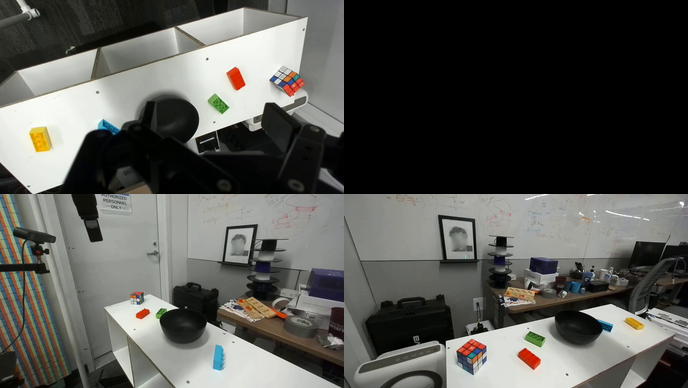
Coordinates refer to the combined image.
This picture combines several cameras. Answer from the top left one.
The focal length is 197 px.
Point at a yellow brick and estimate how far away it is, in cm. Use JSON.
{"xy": [40, 139], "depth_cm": 49.0}
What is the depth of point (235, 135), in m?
1.571
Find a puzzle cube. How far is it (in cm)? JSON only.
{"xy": [287, 81], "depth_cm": 59.2}
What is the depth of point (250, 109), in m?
0.683
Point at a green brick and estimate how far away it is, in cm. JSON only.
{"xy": [218, 104], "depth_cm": 62.1}
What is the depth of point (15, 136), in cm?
48.7
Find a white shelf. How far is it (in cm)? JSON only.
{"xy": [161, 76], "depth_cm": 52.1}
